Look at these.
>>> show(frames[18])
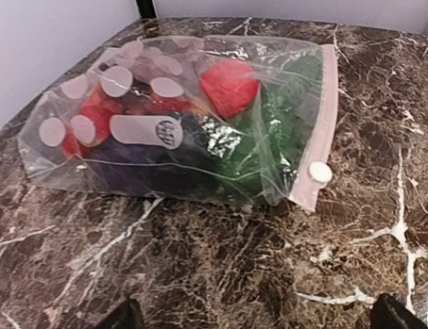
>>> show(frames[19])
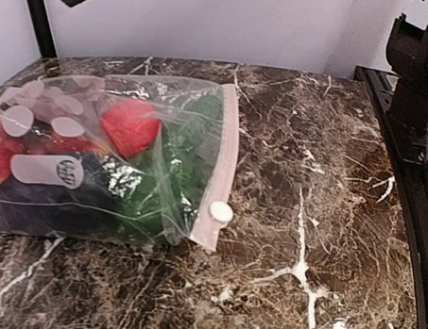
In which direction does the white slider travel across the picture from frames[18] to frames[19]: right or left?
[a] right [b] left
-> b
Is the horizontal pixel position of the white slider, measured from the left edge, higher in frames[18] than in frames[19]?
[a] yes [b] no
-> a
